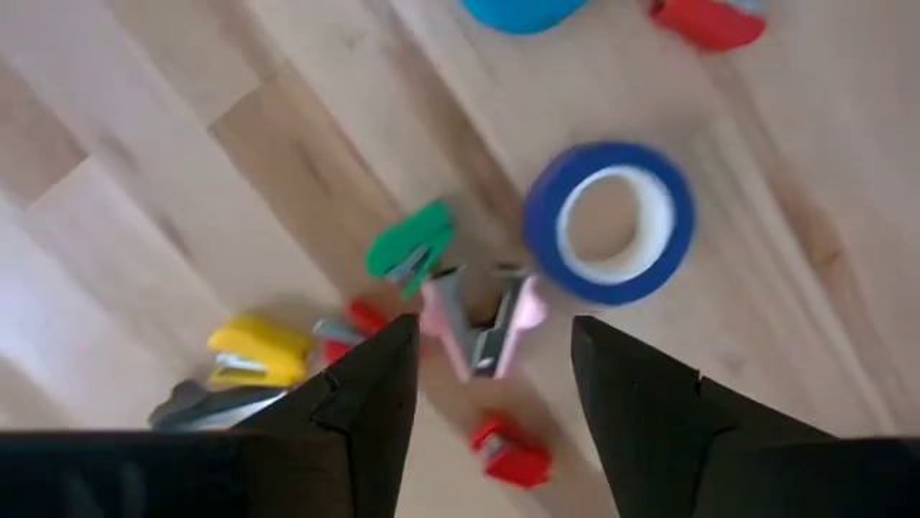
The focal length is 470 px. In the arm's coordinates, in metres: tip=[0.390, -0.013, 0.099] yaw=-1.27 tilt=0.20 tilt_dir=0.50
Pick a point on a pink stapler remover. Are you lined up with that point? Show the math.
Pink stapler remover: at (452, 325)
Spot straight below the gripper: (496, 275)
Offset right in the picture: about -0.018 m
Offset up in the picture: about -0.018 m
Picture right, in the arm's axes = (cos(yaw), sin(yaw)) = (cos(-1.27), sin(-1.27)) = (0.296, -0.955)
Picture up, in the arm's axes = (-sin(yaw), cos(yaw)) = (0.955, 0.296)
Move = offset right * picture right + offset up * picture up = -0.018 * (0.296, -0.955) + (-0.018) * (0.955, 0.296) = (-0.023, 0.012) m
New position = tip + move = (0.390, -0.013) + (-0.023, 0.012) = (0.367, -0.001) m
Distance to move = sqrt((-0.023)^2 + 0.012^2) = 0.026 m
Lined up (within 0.02 m)? 0.026 >= 0.02, so no
